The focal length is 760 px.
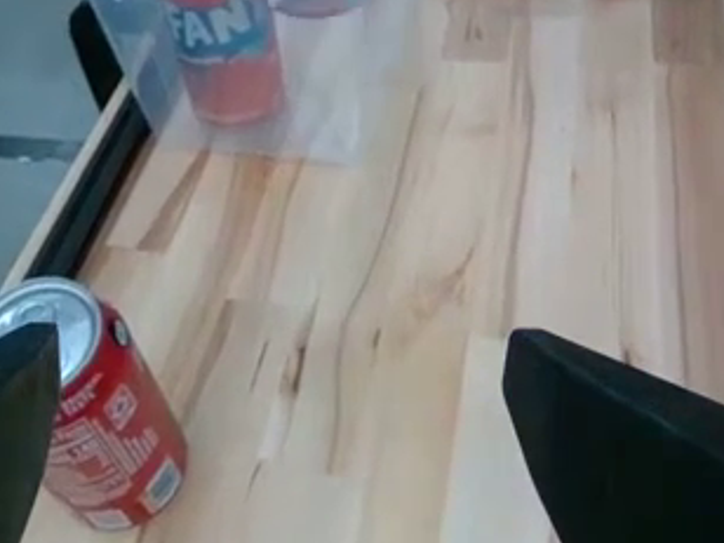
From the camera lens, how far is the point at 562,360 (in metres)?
0.099

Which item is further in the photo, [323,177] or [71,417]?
[323,177]

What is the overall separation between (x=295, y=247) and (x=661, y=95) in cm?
24.6

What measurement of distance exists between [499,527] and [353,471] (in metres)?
0.066

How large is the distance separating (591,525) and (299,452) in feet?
0.942

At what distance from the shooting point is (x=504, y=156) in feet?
1.566

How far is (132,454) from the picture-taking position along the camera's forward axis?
0.306m

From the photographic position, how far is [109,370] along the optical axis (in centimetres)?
27.3

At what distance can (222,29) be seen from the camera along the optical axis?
405mm

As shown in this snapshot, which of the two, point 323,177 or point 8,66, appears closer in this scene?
point 323,177

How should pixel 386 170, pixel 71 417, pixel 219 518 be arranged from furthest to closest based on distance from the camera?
pixel 386 170 → pixel 219 518 → pixel 71 417

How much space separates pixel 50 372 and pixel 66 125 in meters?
1.837

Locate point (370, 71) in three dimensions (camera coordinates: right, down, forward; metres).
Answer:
(0.003, -0.116, 0.446)

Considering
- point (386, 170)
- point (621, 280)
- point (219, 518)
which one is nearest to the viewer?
point (219, 518)

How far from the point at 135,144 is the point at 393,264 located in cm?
19.8

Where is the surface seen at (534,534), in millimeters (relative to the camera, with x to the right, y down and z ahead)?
(70, 111, 346)

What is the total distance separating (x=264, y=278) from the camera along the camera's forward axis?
433mm

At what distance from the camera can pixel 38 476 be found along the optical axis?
9.4 cm

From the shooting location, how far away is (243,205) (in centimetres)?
46.6

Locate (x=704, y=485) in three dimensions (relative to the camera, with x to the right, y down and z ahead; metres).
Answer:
(0.031, 0.019, 0.078)

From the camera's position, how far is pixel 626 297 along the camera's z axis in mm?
415

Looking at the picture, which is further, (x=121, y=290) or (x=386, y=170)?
(x=386, y=170)

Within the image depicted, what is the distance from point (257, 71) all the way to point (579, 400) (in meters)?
0.370
